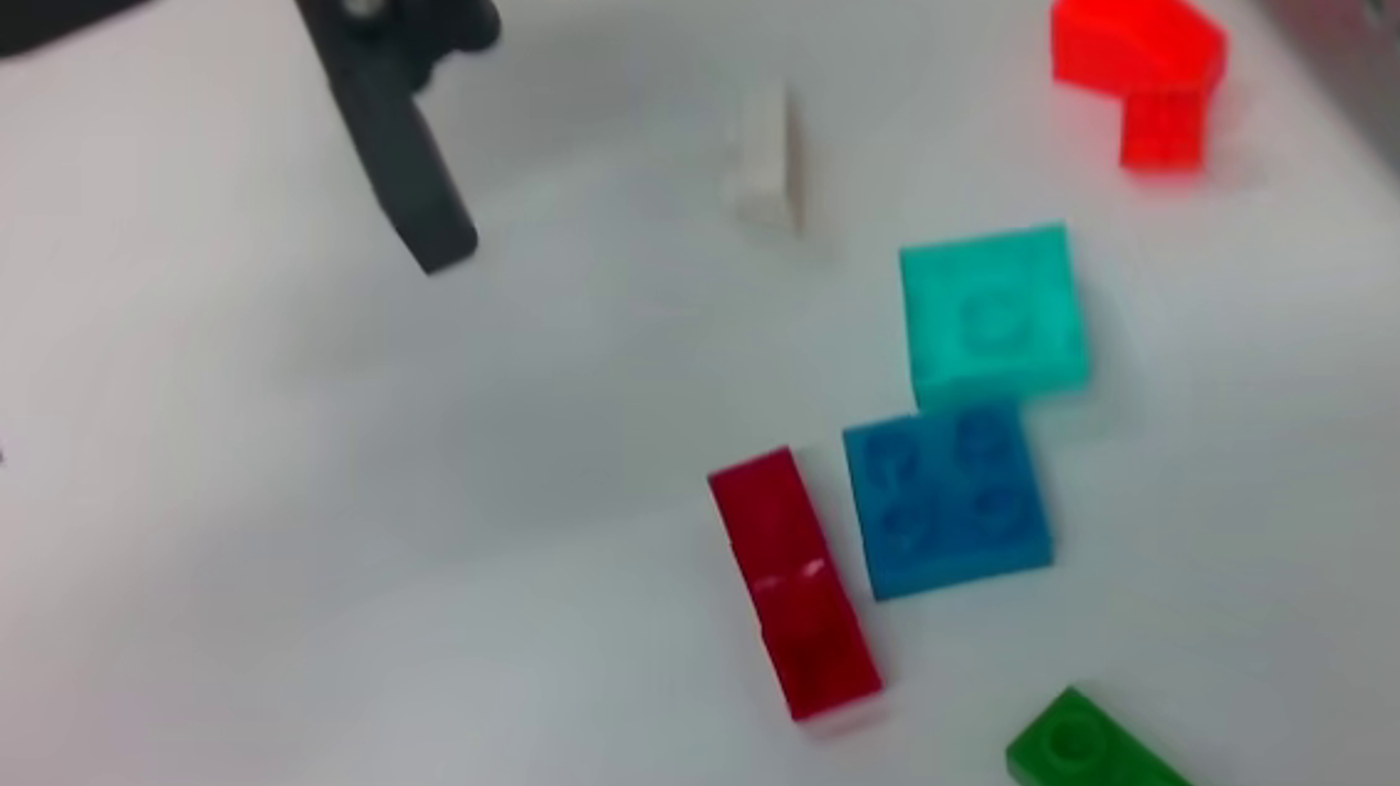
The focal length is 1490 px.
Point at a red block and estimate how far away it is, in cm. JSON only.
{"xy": [810, 629], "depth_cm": 25.2}
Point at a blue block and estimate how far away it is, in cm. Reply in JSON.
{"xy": [943, 480], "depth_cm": 26.2}
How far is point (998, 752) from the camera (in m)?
0.24
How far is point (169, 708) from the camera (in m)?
0.28
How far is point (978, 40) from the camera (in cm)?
32.8
